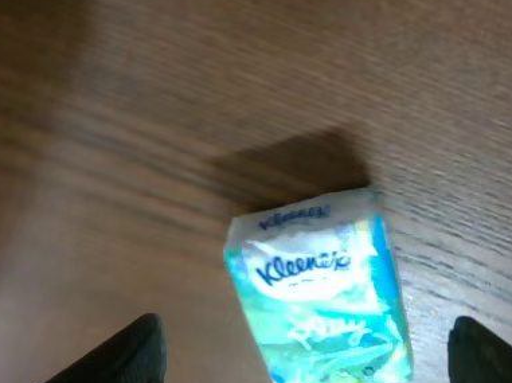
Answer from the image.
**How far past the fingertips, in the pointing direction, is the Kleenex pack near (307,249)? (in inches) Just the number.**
1.5

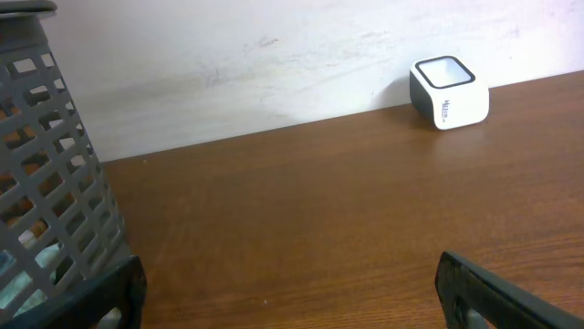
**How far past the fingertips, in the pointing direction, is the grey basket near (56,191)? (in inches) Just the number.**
5.8

